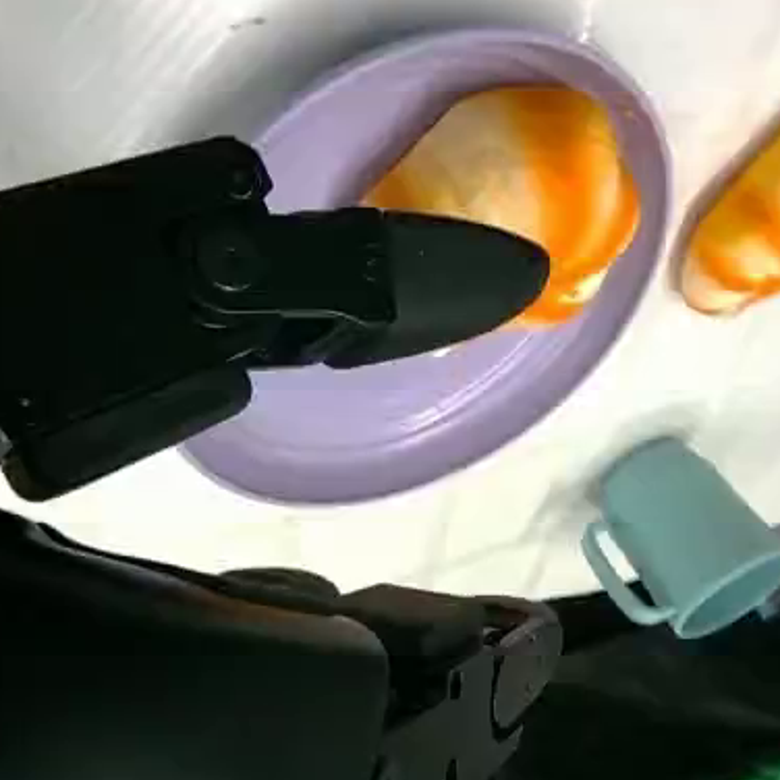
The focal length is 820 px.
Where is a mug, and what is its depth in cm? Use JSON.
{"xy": [702, 550], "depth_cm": 43.1}
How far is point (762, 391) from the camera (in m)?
0.491
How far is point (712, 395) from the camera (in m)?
0.469
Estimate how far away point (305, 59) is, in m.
0.226
